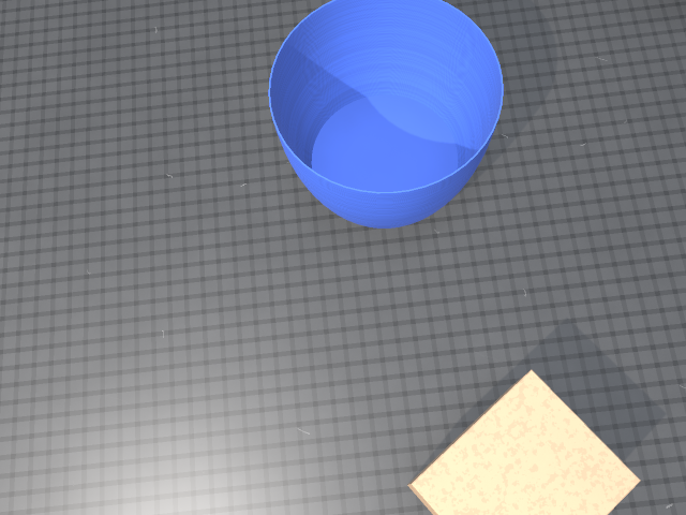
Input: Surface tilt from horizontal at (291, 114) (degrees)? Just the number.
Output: 80
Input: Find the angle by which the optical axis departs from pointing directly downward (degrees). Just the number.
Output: 19
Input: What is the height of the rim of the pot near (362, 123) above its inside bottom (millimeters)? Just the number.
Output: 128
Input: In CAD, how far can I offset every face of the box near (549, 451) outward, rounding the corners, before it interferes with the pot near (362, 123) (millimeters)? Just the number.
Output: 150
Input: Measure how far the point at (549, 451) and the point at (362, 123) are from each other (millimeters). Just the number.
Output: 350
